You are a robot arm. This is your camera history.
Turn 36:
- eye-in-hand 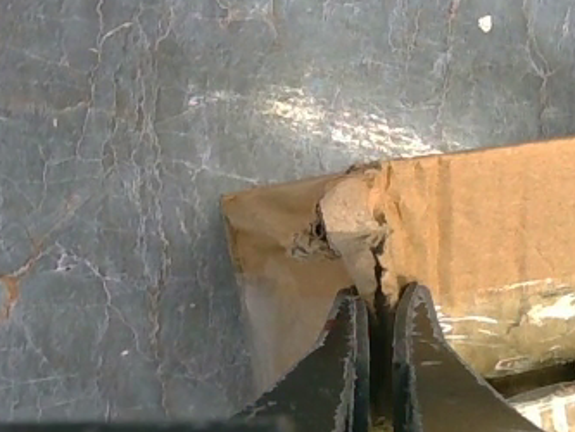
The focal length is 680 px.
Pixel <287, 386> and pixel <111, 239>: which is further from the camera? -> pixel <111, 239>
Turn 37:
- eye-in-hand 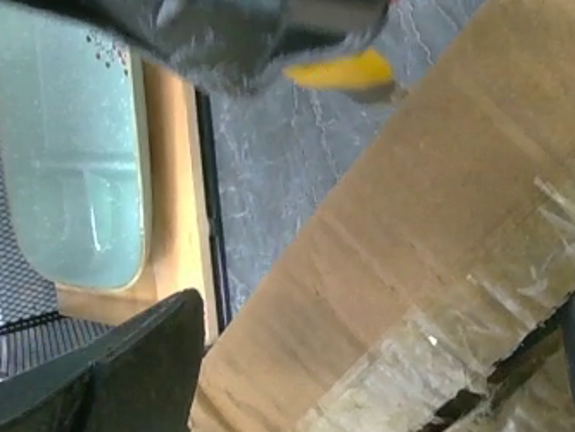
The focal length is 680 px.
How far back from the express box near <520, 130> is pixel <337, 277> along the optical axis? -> 0.037 m
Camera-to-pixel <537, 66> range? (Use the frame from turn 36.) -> 0.291 m
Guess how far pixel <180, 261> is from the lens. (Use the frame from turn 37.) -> 0.398 m
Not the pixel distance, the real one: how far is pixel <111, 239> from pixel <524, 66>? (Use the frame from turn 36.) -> 0.187 m
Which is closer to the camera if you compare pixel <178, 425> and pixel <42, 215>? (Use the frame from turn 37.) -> pixel <178, 425>
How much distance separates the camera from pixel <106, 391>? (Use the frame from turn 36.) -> 0.259 m
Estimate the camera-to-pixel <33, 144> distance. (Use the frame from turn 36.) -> 0.256 m
